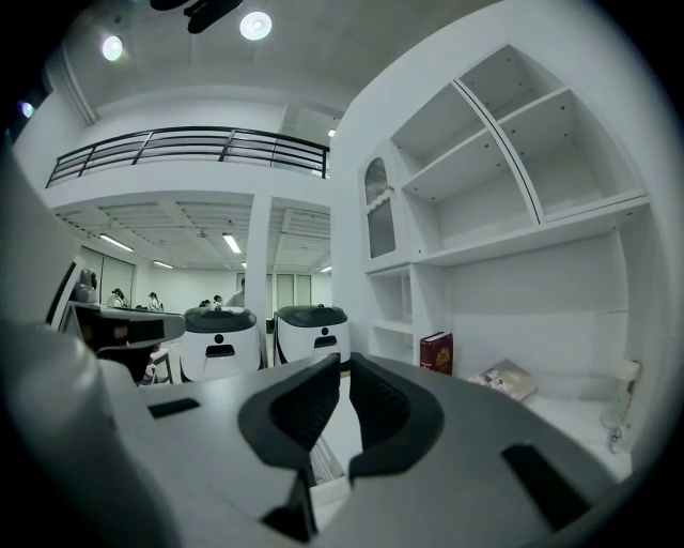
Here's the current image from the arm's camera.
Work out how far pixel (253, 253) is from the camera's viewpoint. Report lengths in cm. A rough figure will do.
Pixel (253, 253) sits about 169 cm away.
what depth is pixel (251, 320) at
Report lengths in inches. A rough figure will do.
Roughly 39 in from the viewpoint.
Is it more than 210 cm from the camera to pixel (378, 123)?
no
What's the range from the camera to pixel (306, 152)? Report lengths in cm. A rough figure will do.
Pixel (306, 152) sits about 239 cm away.
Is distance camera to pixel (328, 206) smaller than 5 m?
yes
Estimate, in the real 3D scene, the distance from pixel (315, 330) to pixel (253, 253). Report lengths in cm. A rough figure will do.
Best guess: 122 cm.
